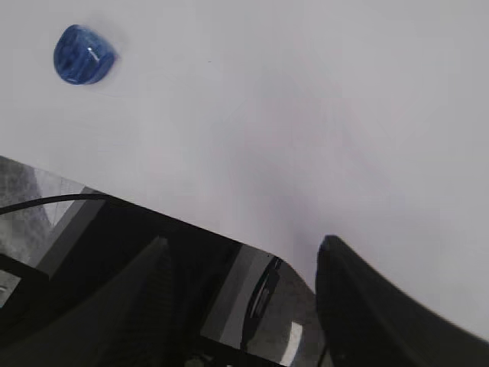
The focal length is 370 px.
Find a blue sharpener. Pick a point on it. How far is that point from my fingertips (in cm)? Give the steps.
Where the fingertips would meet: at (242, 248), depth: about 12.1 cm
Blue sharpener: at (85, 56), depth: about 28.2 cm
Ahead = object depth - fingertip depth = 28.2 - 12.1 = 16.1 cm
Right of the fingertips: about -11.9 cm
Down from the fingertips: about -11.0 cm
Straight-line distance = sqrt(ahead^2 + right^2 + down^2) = sqrt(16.1^2 + (-11.9)^2 + (-11.0)^2) = 22.8 cm
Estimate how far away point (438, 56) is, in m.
0.27
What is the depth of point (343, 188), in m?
0.30
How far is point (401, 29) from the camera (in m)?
0.27
